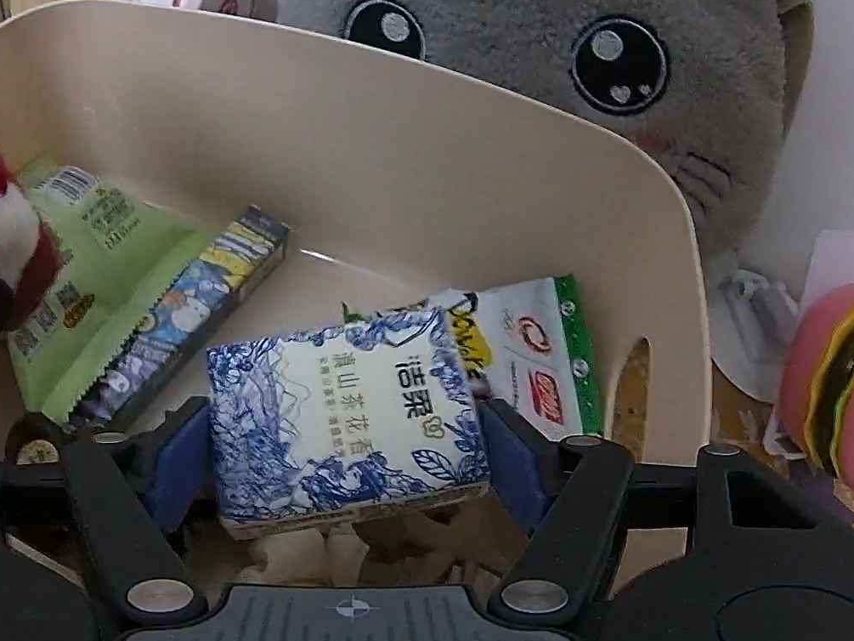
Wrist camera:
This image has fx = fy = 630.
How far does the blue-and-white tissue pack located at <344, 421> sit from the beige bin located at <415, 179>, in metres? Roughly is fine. 0.16 metres
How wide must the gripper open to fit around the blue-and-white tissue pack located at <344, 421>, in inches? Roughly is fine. 2 inches
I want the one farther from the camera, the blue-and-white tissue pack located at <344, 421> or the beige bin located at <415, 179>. That's the beige bin.
